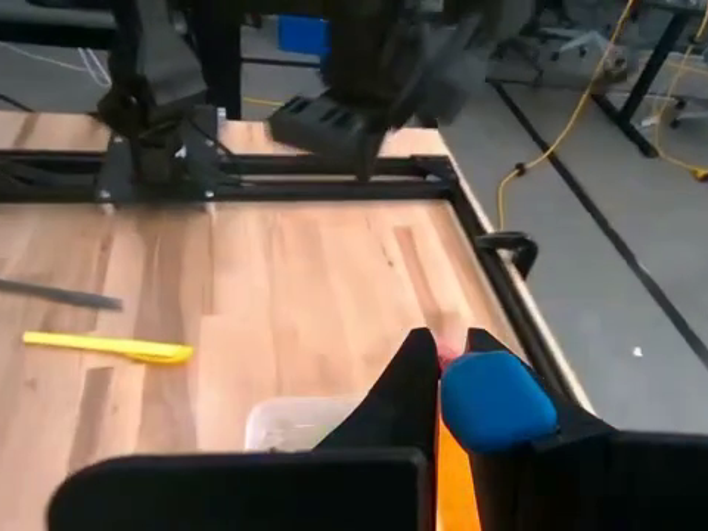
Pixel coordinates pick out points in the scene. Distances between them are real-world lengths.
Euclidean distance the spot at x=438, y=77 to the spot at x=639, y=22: 387 cm
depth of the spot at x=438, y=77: 31 cm
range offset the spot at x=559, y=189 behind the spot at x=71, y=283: 186 cm
